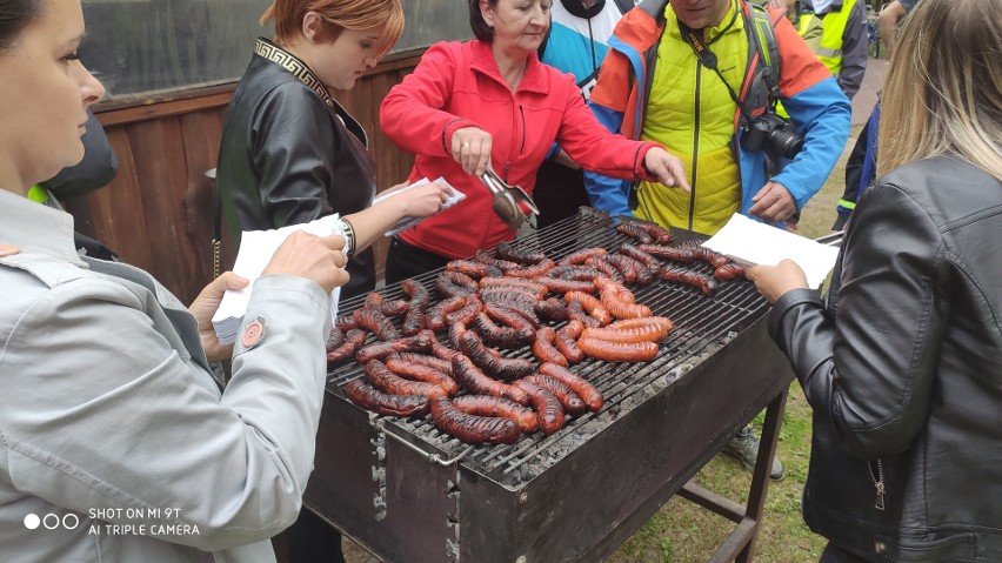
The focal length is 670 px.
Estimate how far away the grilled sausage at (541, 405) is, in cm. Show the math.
Edges: (523, 379), (554, 433)
Real span: about 20.9 cm
Span in the image = sqrt((554 - 523)^2 + (433 - 379)^2) = 62 px
Depth = focal length * real span / span in the image = 670 * 20.9 / 62 = 225.9 cm
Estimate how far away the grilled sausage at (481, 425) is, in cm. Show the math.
Edges: (429, 408), (518, 438)
Real span: about 29.9 cm
Span in the image = sqrt((518 - 429)^2 + (438 - 408)^2) = 94 px
Depth = focal length * real span / span in the image = 670 * 29.9 / 94 = 213.1 cm
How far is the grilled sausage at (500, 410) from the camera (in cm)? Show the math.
Edges: (453, 399), (538, 427)
Real span: about 29.8 cm
Span in the image = sqrt((538 - 453)^2 + (427 - 399)^2) = 89 px
Depth = focal length * real span / span in the image = 670 * 29.8 / 89 = 224.3 cm
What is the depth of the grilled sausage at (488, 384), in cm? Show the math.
Edges: (451, 358), (528, 403)
Real span: about 32.3 cm
Span in the image = sqrt((528 - 451)^2 + (403 - 358)^2) = 89 px
Depth = focal length * real span / span in the image = 670 * 32.3 / 89 = 243.2 cm
